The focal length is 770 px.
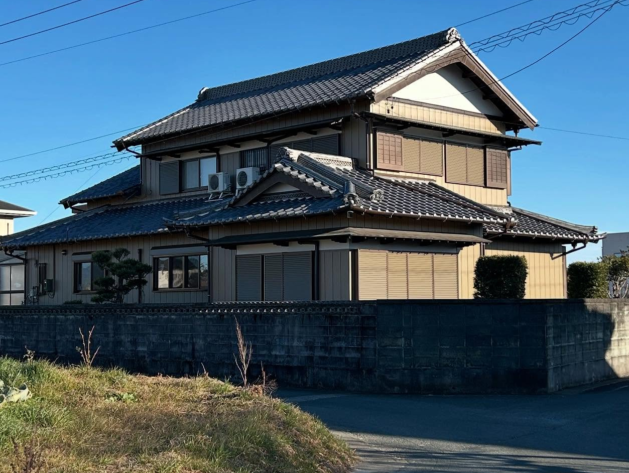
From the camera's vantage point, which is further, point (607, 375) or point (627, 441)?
point (607, 375)

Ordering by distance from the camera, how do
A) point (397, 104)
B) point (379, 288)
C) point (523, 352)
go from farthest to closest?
point (397, 104) → point (379, 288) → point (523, 352)

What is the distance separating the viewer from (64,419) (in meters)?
8.24

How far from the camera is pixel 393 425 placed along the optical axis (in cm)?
1132

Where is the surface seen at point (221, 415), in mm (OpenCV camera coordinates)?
(-1090, 2090, 9056)

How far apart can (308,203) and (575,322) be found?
22.5 feet

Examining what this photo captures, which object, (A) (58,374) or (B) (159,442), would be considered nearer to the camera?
(B) (159,442)

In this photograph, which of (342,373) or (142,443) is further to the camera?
(342,373)

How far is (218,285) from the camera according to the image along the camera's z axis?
73.6 feet

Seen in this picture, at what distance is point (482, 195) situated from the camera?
24.3m

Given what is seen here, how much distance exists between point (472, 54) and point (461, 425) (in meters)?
14.9

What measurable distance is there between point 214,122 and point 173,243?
4.11 metres

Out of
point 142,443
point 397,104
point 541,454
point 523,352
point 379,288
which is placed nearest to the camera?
point 142,443

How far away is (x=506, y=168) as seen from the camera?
25.1 meters

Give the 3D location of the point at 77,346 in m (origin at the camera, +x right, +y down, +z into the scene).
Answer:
(-6.34, 2.94, 20.78)

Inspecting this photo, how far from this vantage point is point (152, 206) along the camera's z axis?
27246 mm

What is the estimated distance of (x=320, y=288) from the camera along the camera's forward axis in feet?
62.1

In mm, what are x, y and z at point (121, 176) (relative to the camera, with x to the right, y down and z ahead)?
(-7829, -2412, 31436)

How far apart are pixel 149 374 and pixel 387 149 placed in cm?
893

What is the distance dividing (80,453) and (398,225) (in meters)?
12.6

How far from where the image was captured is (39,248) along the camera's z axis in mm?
28979

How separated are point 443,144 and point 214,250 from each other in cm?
756

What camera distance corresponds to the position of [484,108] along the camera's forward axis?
2471 cm
